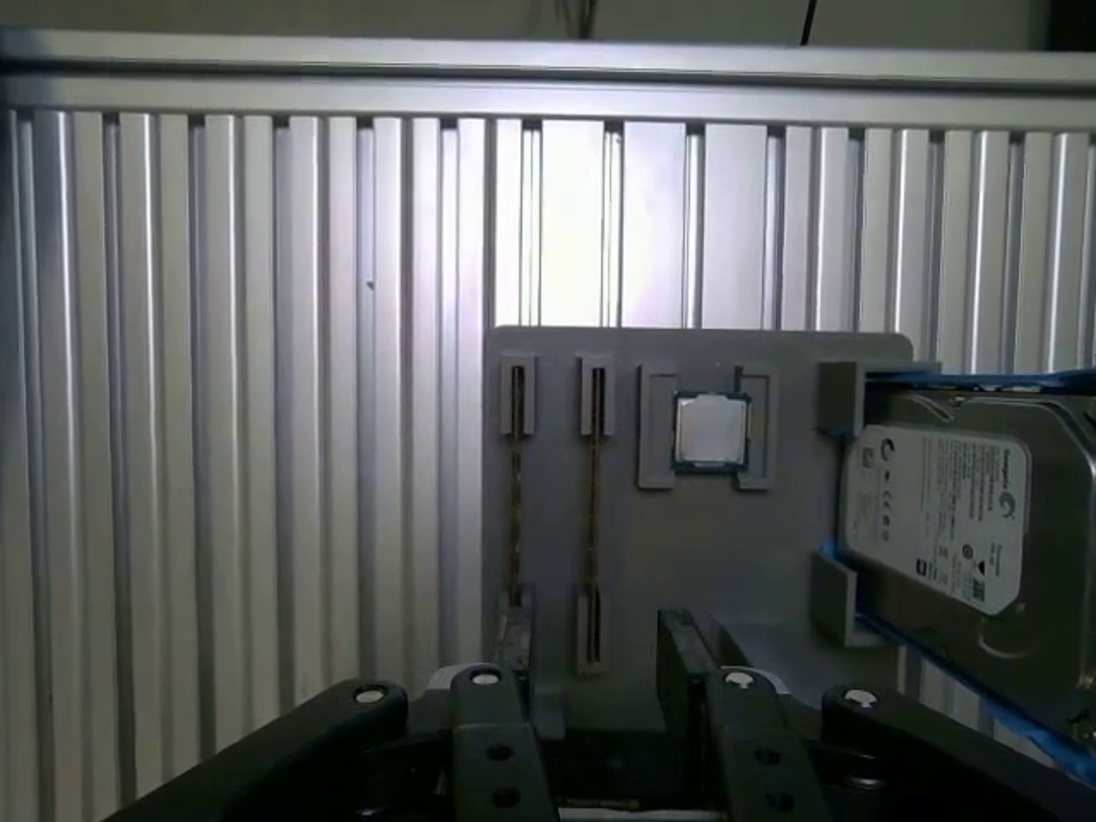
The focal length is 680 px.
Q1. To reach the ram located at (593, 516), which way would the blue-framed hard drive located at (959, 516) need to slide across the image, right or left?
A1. left

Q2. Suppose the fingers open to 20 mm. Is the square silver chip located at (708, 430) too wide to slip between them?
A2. yes

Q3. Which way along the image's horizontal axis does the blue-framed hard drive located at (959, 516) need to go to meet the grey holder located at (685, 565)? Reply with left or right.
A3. left

